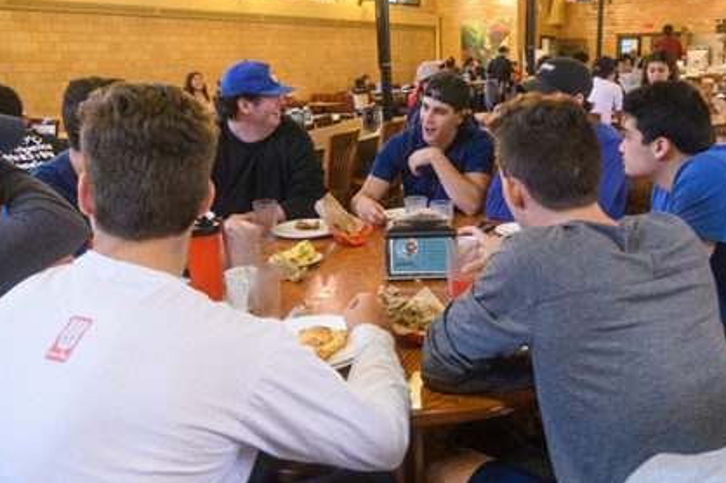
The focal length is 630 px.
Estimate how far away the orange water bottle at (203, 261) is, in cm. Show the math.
Endpoints: (208, 212), (208, 297)
Physical size: about 23.0 cm
Size in the image = 297 - 212 = 85 px
Depth = focal length * physical size / size in the image = 630 * 23.0 / 85 = 170.5 cm
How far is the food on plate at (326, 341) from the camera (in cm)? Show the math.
Endpoints: (297, 335), (349, 335)
Physical size: about 11.8 cm
Size in the image = 349 - 297 = 52 px
Depth = focal length * physical size / size in the image = 630 * 11.8 / 52 = 143.0 cm
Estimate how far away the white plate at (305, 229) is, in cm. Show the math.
Endpoints: (274, 232), (327, 227)
Physical size: about 21.0 cm
Size in the image = sqrt((327 - 274)^2 + (232 - 227)^2) = 53 px
Depth = focal length * physical size / size in the image = 630 * 21.0 / 53 = 249.6 cm
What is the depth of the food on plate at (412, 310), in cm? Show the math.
Endpoints: (386, 306), (444, 306)
Physical size: about 14.9 cm
Size in the image = 444 - 386 = 58 px
Depth = focal length * physical size / size in the image = 630 * 14.9 / 58 = 161.8 cm
